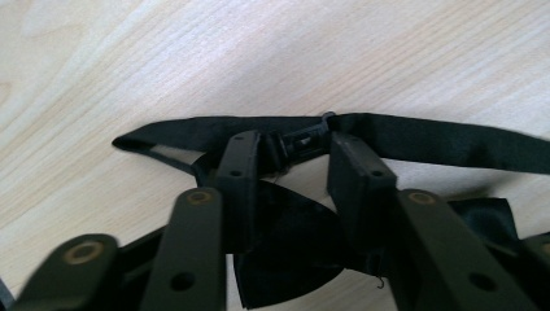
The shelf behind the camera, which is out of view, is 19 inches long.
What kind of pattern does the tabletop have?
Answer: Light wood grain
Looking at this photo, what's the depth of the point at [55, 73]? Use a full sentence.
Answer: The estimated depth of the point at [55, 73] from the camera is 117 millimeters.
Calculate the distance from the strap at [453, 141] to the small clasp at [302, 139]. Use a full sentence.
Answer: The Euclidean distance from the strap at [453, 141] to the small clasp at [302, 139] measures 58 millimeters.
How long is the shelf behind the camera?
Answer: The shelf is 19 inches long.
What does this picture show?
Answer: A black bow tie with a neck strap and clasp lies on a pale wooden surface, with dark gripper fingers reaching over it.
What's the depth of the small clasp at [302, 139] in this frame? Use a full sentence.
Answer: The camera sees the small clasp at [302, 139] at a depth of 98 millimeters.
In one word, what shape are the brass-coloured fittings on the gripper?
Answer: Round
